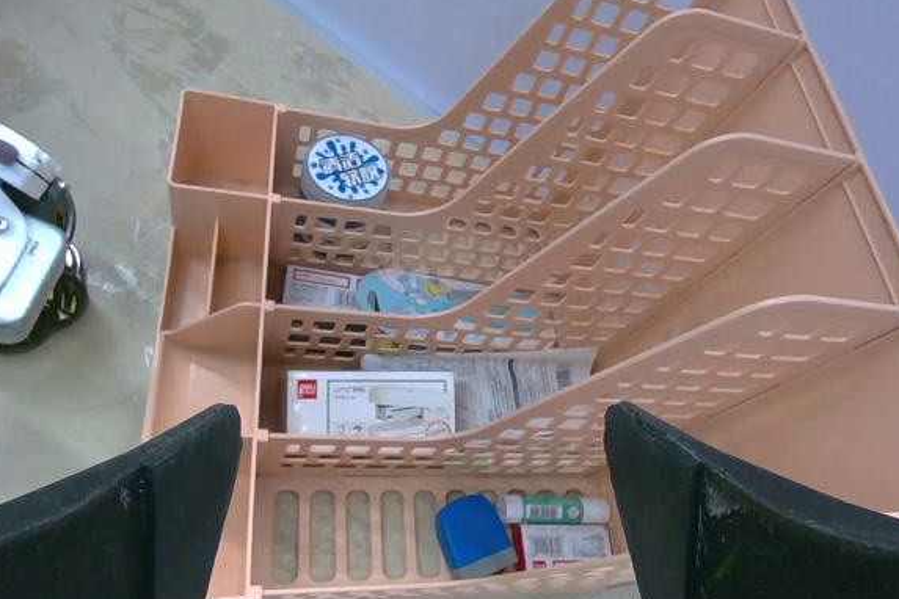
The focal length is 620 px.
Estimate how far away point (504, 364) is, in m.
0.460
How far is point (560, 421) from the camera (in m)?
0.338
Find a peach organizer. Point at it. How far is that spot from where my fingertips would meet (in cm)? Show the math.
Where the fingertips would meet: at (421, 415), depth ≈ 15.0 cm
Peach organizer: at (651, 184), depth ≈ 28.4 cm
Forward = object depth − fingertip depth = 28.4 − 15.0 = 13.4 cm
Right of the fingertips ≈ 10.6 cm
Down from the fingertips ≈ -9.3 cm
Distance = √(forward² + right² + down²) = √(13.4² + 10.6² + (-9.3)²) = 19.5 cm
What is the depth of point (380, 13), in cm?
58.5
